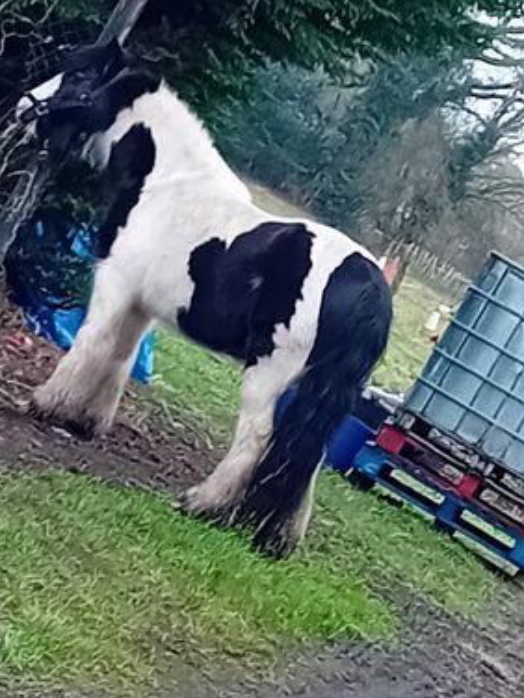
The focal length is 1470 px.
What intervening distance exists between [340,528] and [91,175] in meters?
2.79

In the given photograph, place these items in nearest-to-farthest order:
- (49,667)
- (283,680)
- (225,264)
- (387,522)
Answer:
(49,667), (283,680), (225,264), (387,522)

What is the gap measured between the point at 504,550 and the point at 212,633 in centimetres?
595

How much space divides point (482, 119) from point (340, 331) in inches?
820

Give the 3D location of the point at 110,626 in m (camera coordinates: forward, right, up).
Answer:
(5.31, -0.55, -1.01)

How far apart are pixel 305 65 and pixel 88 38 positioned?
4.73ft

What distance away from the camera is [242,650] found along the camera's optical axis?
5.91 metres

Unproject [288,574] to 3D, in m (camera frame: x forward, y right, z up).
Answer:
(7.27, 0.13, -1.12)

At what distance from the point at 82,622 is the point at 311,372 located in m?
2.51

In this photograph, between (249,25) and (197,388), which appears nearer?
(249,25)

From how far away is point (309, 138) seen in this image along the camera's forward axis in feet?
87.8

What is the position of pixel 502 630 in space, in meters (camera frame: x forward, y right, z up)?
(9.38, 1.54, -1.80)

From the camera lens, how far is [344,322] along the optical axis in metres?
7.28

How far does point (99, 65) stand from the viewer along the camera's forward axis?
27.6 ft

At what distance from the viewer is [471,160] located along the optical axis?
26948 millimetres

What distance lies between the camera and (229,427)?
1115 centimetres

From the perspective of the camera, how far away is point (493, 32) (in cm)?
1027

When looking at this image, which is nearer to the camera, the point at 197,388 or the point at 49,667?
the point at 49,667

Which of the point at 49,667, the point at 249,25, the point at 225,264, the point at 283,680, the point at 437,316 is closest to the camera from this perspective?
the point at 49,667

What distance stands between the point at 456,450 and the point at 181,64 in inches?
165

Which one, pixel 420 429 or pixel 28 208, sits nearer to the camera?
pixel 28 208

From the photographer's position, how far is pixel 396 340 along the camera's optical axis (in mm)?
24009

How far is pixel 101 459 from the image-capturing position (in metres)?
7.80
